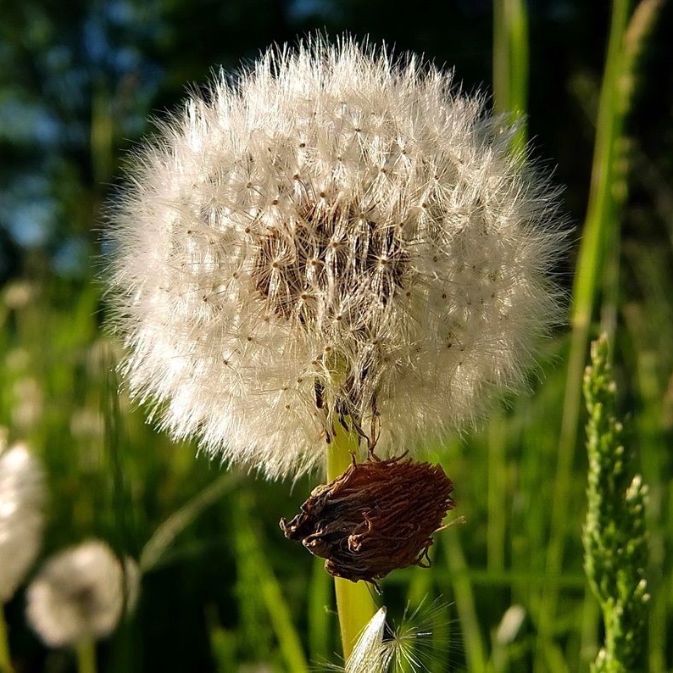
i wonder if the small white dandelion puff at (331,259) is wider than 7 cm No
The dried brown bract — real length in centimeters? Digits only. 1.5
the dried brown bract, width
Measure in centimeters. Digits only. 1.0
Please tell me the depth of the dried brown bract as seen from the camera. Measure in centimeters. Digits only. 11.1
